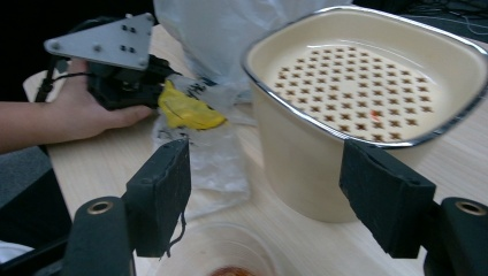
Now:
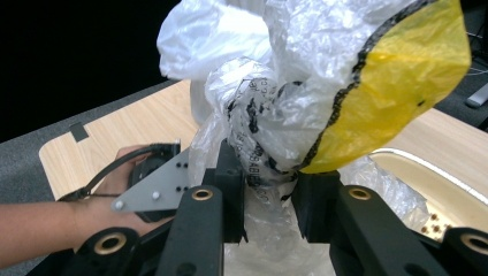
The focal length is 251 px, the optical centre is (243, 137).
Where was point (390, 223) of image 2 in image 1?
on the gripper
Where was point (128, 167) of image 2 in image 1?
hidden
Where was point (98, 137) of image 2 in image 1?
hidden
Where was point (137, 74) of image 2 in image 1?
hidden
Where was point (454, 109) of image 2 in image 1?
hidden
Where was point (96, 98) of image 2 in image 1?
hidden
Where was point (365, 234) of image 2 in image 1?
on the gripper
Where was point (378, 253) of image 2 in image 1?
on the gripper
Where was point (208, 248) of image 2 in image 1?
on the gripper
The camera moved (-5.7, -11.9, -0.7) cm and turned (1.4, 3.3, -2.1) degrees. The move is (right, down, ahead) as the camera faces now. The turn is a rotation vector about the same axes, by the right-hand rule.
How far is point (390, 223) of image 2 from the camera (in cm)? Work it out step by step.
Match in image 1: it moves with the camera, so can't triangulate
Estimated depth ~ 5.9 cm
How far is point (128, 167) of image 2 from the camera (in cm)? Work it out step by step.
Match in image 1: hidden, so can't triangulate
Estimated depth ~ 25.4 cm
